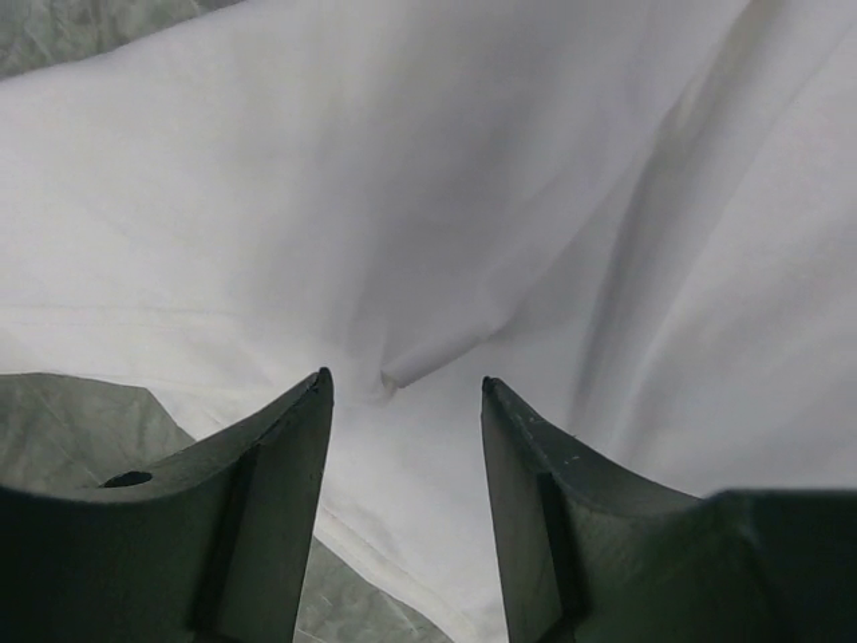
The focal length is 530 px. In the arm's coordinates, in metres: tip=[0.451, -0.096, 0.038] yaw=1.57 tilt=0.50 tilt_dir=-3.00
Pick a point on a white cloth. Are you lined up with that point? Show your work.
White cloth: pixel (596, 194)
Where the gripper would land: (415, 350)
Gap right in the picture ≈ 0.051 m
Gap up in the picture ≈ 0.051 m
Picture right, in the arm's axes = (cos(yaw), sin(yaw)) = (cos(1.57), sin(1.57)) = (0.001, 1.000)
Picture up, in the arm's axes = (-sin(yaw), cos(yaw)) = (-1.000, 0.001)
Move = gap right · picture right + gap up · picture up = 0.051 · (0.001, 1.000) + 0.051 · (-1.000, 0.001) = (-0.051, 0.051) m
Goal = tip + move = (0.451, -0.096) + (-0.051, 0.051) = (0.400, -0.045) m
Distance to move = √((-0.051)² + 0.051²) = 0.072 m
Lined up (within 0.02 m)? 0.072 ≥ 0.02, so no
